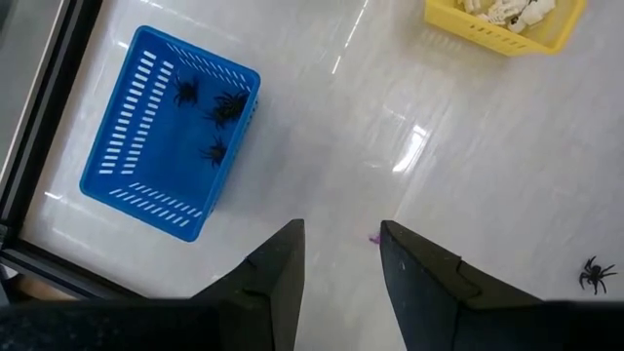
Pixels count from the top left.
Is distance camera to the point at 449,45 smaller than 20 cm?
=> No
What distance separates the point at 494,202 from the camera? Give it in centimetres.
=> 29.9 cm
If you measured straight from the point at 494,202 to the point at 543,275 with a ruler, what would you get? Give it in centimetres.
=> 8.5 cm
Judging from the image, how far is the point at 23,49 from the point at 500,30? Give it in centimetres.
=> 45.1 cm
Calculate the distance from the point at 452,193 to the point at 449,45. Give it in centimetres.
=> 13.9 cm
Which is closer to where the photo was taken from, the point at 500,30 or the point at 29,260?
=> The point at 500,30
